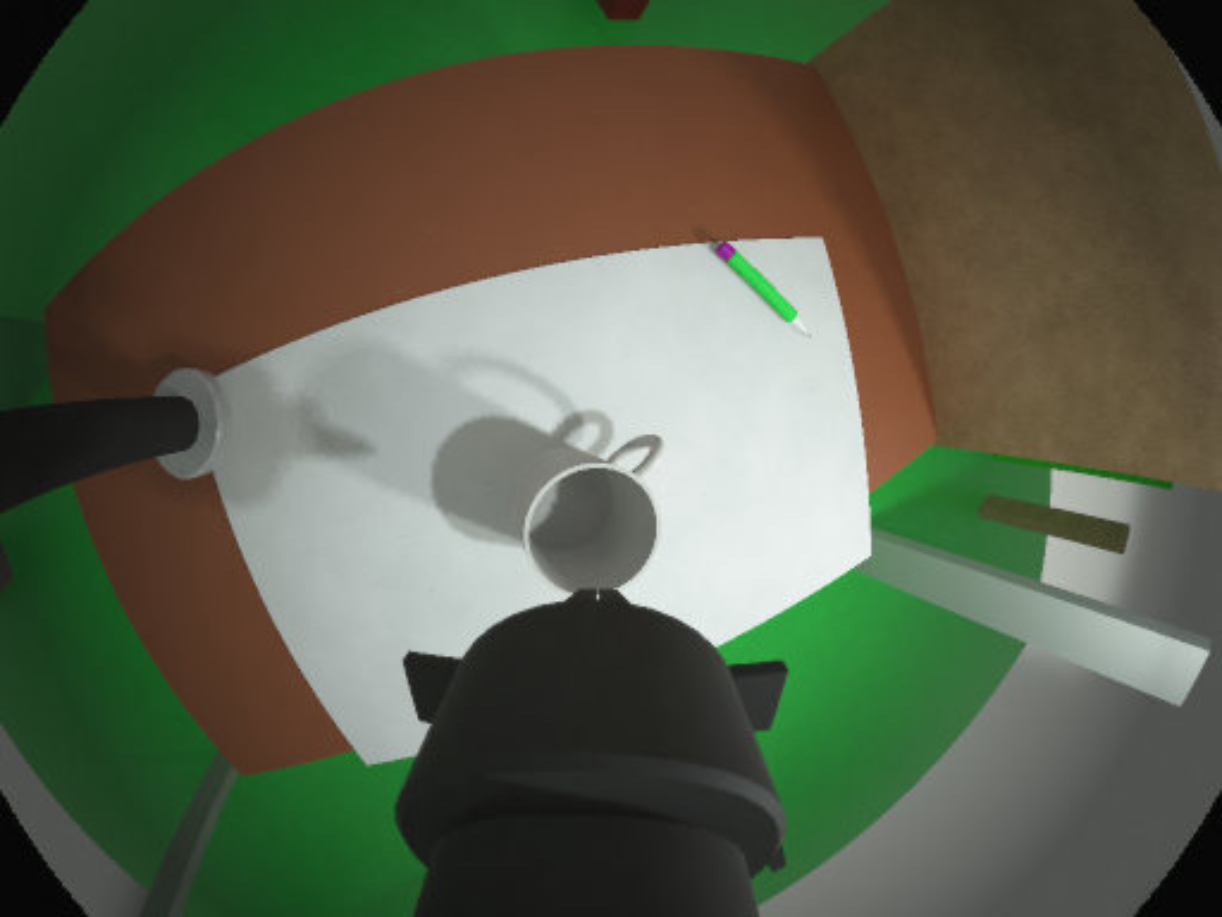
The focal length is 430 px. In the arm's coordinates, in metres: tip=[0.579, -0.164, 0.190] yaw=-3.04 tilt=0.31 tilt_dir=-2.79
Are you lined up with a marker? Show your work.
Marker: pixel (760, 285)
Where the gripper would land: (535, 501)
Offset right in the picture ≈ 0.201 m
Offset up in the picture ≈ 0.197 m
Picture right, in the arm's axes = (cos(yaw), sin(yaw)) = (cos(-3.04), sin(-3.04)) = (-0.995, -0.101)
Picture up, in the arm's axes = (-sin(yaw), cos(yaw)) = (0.101, -0.995)
Move = offset right × picture right + offset up × picture up = 0.201 × (-0.995, -0.101) + 0.197 × (0.101, -0.995) = (-0.180, -0.216) m
Target = tip + move = (0.579, -0.164) + (-0.180, -0.216) = (0.399, -0.380) m
Length of the move = √((-0.180)² + (-0.216)²) = 0.281 m
Lined up (within 0.02 m)? 0.281 ≥ 0.02, so no
